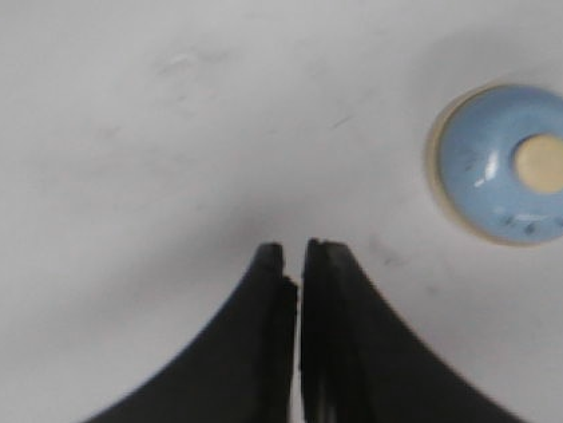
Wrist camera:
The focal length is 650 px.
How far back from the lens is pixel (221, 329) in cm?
9.2cm
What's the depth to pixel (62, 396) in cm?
26.0cm
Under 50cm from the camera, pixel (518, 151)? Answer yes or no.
Yes
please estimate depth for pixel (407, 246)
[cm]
25.7cm
